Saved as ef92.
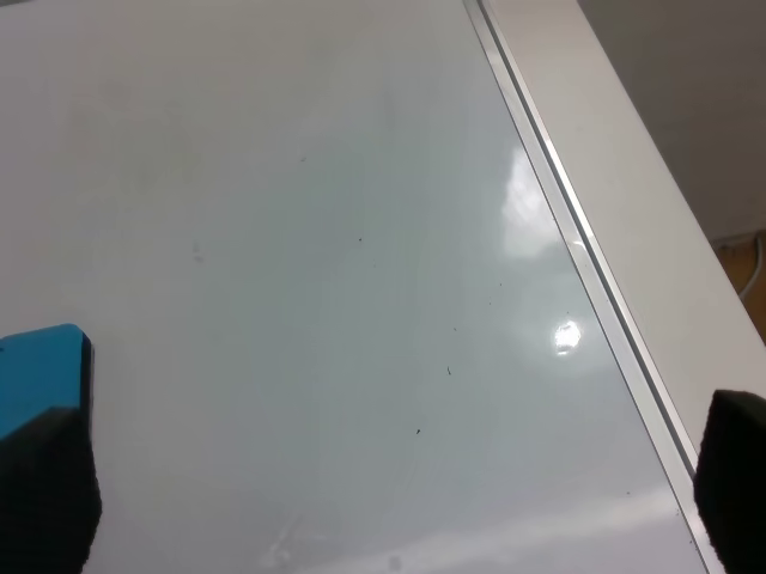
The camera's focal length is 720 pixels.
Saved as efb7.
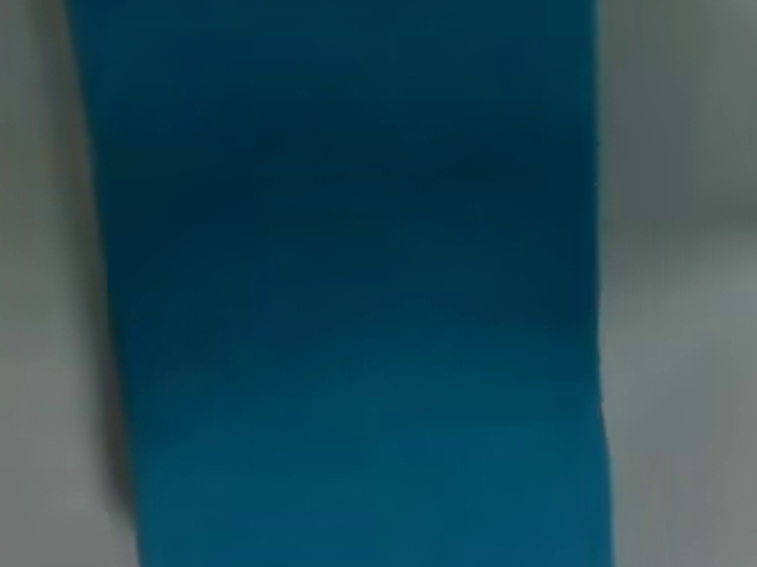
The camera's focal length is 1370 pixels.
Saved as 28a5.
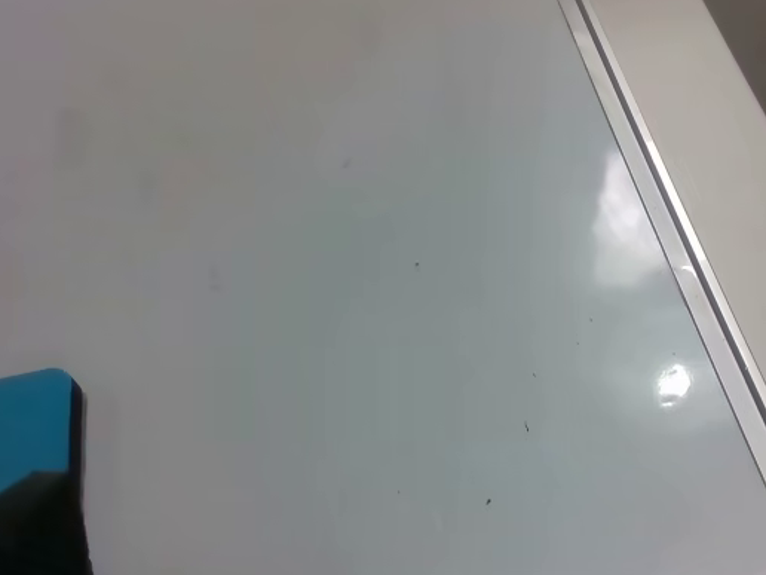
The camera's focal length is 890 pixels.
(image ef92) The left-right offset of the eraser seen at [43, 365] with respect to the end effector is 18 cm to the left.
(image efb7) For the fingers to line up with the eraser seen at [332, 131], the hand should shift 1 cm to the left.
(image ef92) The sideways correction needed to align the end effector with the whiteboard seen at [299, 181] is 5 cm to the left.
